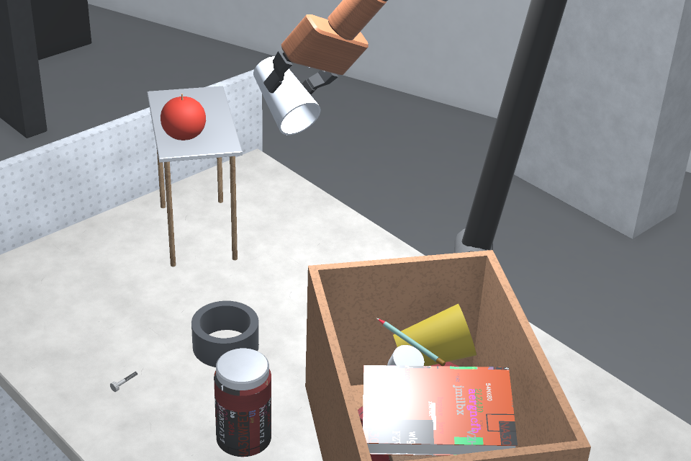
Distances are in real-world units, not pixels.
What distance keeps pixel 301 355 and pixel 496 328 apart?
12.70 inches

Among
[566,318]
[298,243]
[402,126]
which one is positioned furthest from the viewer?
[402,126]

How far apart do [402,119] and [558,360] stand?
2.330 metres

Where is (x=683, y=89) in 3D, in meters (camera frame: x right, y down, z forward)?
(0.952, -0.396, 3.216)

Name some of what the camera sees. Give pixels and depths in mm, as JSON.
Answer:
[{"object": "jar", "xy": [242, 402], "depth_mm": 1484}, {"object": "bolt", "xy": [116, 385], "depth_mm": 1637}]

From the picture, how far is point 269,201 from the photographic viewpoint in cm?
206.5

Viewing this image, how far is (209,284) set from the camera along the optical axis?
1857 mm

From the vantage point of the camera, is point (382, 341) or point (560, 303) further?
point (560, 303)

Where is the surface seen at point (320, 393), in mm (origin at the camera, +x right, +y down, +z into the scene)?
(-33, 217, 1519)

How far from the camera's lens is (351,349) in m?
1.629

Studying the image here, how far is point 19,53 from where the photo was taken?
3616 millimetres

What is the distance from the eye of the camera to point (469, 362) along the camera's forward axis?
1.687 meters

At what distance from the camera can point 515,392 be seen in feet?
4.917

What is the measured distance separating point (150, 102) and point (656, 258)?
1939 mm

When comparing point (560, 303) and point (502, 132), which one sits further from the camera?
point (560, 303)

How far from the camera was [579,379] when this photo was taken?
170.2 centimetres

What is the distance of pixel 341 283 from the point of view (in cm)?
155.6

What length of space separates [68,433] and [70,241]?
18.03 inches
